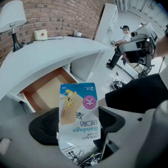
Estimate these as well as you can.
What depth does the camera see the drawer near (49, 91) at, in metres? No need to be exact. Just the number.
0.29

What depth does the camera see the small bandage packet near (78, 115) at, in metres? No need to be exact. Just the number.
0.08

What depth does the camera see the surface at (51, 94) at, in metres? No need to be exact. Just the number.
0.29

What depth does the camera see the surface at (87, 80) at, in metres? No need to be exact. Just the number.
1.11

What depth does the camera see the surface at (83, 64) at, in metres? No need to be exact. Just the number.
0.84

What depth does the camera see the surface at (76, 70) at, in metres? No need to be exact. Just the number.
1.04

